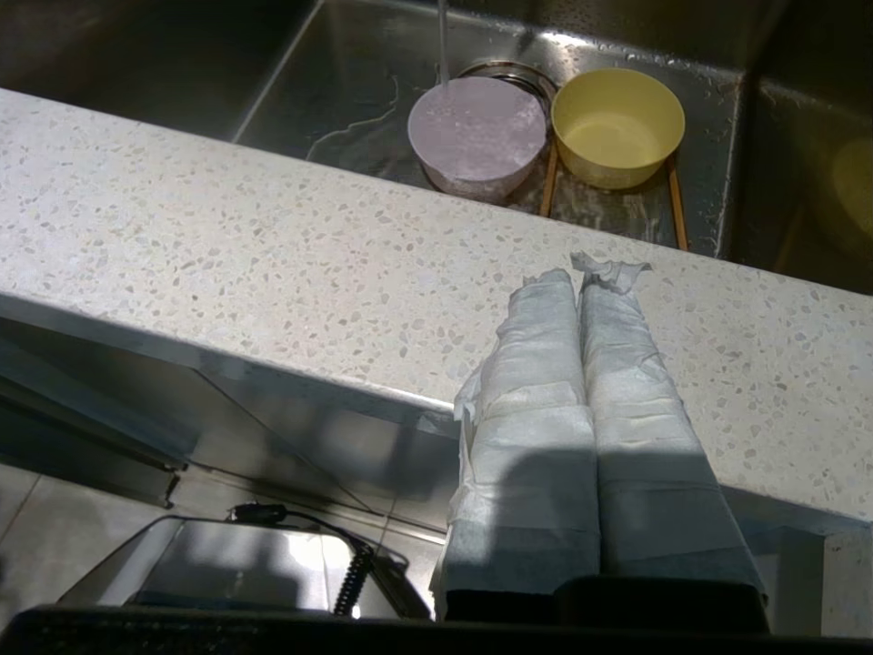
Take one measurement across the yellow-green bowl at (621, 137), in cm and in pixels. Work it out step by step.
Actual span ≈ 11.8 cm
Edges: (608, 67), (632, 188)
Apparent span = √((632 - 608)² + (188 - 67)²) = 123 px
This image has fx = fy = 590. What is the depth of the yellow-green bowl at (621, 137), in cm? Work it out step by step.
Distance from the camera = focal length · actual span / apparent span = 590 · 11.8 / 123 = 56.6 cm
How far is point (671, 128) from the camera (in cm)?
52.8
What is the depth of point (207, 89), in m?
0.524
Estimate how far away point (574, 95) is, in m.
0.545
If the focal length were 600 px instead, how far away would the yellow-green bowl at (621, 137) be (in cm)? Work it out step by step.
Distance from the camera = focal length · actual span / apparent span = 600 · 11.8 / 123 = 57.6 cm
